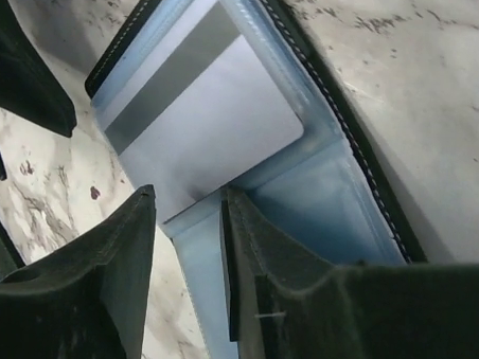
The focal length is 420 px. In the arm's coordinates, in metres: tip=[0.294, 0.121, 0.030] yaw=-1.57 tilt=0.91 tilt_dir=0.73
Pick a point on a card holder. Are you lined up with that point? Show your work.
Card holder: pixel (213, 91)
Where the gripper would land if lowered vertically: (198, 192)
Gap right in the picture ≈ 0.010 m
Gap up in the picture ≈ 0.038 m
Picture right, in the arm's axes = (cos(yaw), sin(yaw)) = (cos(-1.57), sin(-1.57)) = (0.001, -1.000)
Picture up, in the arm's axes = (-sin(yaw), cos(yaw)) = (1.000, 0.001)
Move = gap right * picture right + gap up * picture up = 0.010 * (0.001, -1.000) + 0.038 * (1.000, 0.001) = (0.038, -0.010) m
Target = tip + move = (0.294, 0.121) + (0.038, -0.010) = (0.332, 0.111) m
Distance to move = sqrt(0.038^2 + (-0.010)^2) = 0.039 m
Lined up (within 0.02 m)? 0.039 >= 0.02, so no
